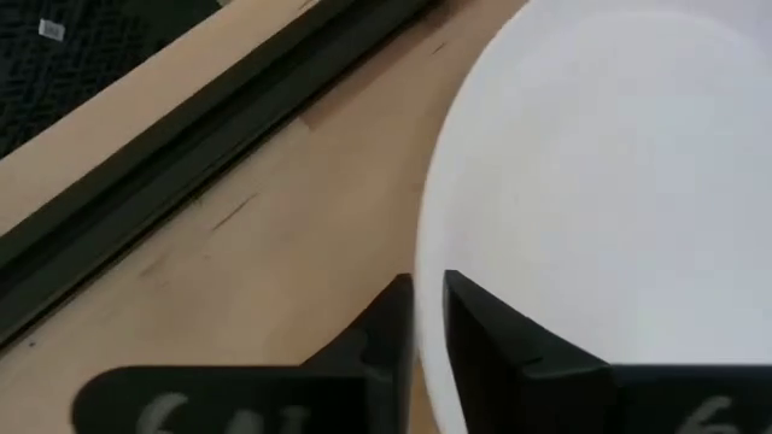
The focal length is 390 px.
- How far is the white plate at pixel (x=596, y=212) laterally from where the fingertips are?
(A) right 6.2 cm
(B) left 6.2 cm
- (A)
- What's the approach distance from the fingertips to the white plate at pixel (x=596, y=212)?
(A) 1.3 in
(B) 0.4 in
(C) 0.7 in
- (A)
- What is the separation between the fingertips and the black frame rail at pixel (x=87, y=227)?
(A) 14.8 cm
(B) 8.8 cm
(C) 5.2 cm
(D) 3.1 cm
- (B)
